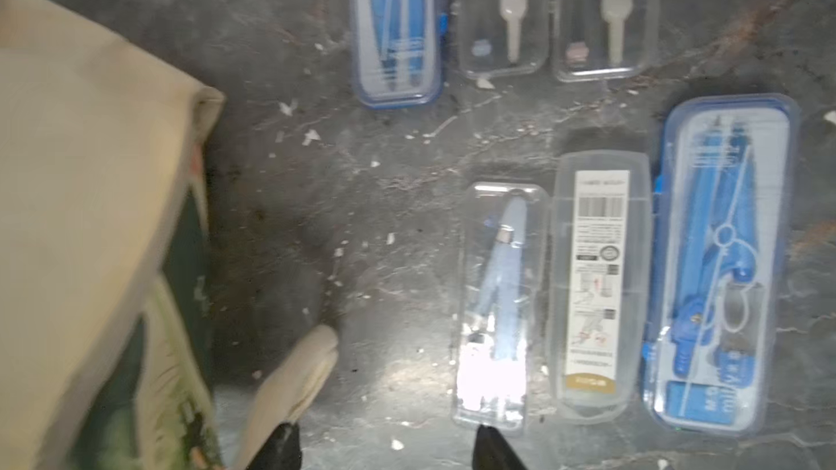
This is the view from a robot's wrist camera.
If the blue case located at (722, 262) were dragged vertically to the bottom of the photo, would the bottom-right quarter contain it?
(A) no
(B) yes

(B)

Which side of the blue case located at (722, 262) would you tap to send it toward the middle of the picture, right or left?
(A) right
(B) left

(A)

